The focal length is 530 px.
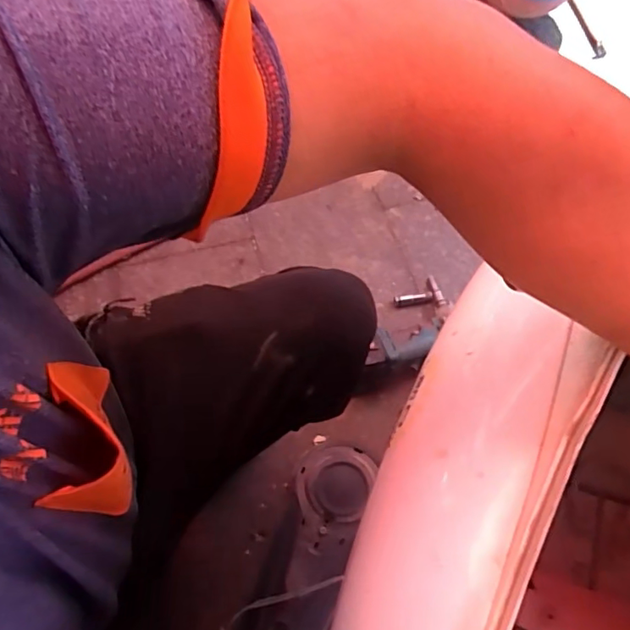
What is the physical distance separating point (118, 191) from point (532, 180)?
164 mm

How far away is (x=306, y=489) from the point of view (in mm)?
922

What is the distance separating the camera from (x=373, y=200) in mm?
1250

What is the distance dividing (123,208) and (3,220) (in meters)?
0.043

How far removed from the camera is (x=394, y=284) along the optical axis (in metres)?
1.133

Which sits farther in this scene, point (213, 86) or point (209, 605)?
point (209, 605)

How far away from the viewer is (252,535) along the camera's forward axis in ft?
2.953

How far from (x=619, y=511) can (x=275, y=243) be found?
35.31 inches

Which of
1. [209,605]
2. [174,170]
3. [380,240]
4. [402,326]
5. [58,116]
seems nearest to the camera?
[58,116]

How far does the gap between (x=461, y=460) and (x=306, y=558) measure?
2.071 feet

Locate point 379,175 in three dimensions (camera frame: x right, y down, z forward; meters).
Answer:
(0.153, -0.330, 1.257)

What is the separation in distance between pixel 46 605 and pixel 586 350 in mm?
343

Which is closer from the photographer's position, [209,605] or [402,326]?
[209,605]

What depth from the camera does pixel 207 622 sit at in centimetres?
84.9

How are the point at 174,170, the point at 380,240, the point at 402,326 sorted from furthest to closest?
the point at 380,240
the point at 402,326
the point at 174,170

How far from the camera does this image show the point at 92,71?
0.181 m

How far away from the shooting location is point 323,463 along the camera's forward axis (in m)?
0.942

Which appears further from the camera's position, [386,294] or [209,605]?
[386,294]

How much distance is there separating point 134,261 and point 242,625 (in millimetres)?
738

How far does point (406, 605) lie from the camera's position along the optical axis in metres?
0.300

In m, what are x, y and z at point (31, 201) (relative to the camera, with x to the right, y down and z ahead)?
(-0.103, -0.042, 0.194)

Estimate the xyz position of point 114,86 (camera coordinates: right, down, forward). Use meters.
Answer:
(-0.069, -0.079, 0.184)

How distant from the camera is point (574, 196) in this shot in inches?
8.51
